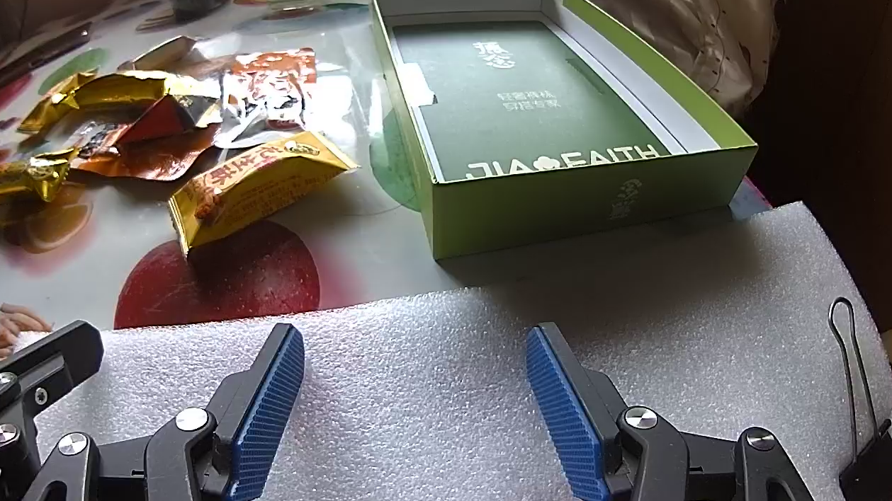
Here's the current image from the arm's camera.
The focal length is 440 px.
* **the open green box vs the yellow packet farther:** the open green box
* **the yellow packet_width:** 3 cm
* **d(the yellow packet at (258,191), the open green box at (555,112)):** 15 cm
